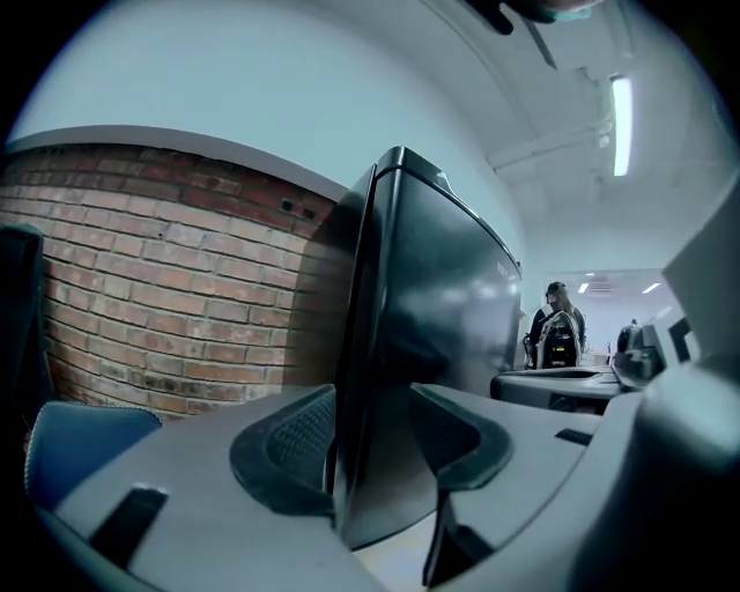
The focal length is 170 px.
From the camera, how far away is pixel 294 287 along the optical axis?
1.692 ft

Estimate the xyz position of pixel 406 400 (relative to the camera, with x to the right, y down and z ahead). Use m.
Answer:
(0.027, 0.083, 0.129)

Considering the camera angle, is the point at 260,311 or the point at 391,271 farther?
the point at 260,311

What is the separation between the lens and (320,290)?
0.715 feet

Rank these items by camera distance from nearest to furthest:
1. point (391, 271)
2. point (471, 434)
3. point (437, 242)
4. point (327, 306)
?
point (471, 434) < point (391, 271) < point (437, 242) < point (327, 306)

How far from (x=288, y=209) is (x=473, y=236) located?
54.4cm

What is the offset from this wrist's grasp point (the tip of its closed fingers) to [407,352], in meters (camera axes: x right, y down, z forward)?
(0.019, -0.011, 0.021)

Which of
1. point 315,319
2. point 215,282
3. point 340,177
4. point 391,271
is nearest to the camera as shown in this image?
point 391,271

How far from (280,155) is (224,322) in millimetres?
472

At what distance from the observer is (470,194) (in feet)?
3.229

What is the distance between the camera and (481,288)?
180 mm

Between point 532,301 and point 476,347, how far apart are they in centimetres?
312.1

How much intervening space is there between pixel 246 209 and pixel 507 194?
8.433 ft

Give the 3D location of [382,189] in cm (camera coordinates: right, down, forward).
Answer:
(0.8, -9.7, 14.0)

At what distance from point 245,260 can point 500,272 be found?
1.932 feet

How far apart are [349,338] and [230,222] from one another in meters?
0.530

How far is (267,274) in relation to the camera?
1.539 feet

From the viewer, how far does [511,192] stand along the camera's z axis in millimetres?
1836

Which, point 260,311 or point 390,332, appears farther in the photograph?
point 260,311

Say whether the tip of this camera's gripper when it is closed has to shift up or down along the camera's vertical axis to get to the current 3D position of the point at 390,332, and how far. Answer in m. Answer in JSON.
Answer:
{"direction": "up", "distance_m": 0.029}

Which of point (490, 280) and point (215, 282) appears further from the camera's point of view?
point (215, 282)

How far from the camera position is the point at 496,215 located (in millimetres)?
1324

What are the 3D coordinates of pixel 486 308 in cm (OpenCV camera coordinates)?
(13.8, 1.2, 19.1)

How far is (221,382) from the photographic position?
37.8 centimetres

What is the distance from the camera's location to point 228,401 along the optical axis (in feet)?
1.254

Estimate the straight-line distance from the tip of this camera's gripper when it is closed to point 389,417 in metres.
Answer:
0.047

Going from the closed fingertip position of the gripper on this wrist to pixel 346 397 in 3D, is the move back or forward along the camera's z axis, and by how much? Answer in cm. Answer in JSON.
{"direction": "forward", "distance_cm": 2.4}
